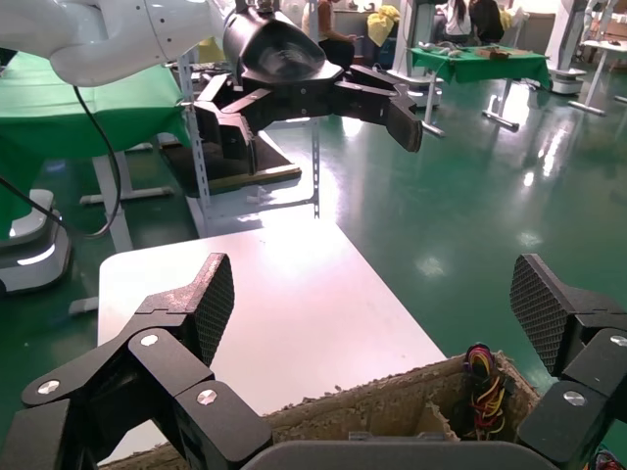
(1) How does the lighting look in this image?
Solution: Bright, with glare on the floor and white table
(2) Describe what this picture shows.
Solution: A black gripper is open above a rough-edged brown box holding colourful wires beside a white table, with another robot arm and green-covered tables in a room behind.
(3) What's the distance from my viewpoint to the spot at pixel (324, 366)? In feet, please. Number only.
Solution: 2.5
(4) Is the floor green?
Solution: Yes, it is green.
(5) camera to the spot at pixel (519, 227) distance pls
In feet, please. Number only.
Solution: 8.1
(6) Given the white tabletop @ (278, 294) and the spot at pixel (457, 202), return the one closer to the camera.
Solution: white tabletop @ (278, 294)
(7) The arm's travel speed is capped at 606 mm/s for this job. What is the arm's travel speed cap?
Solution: 606 mm/s
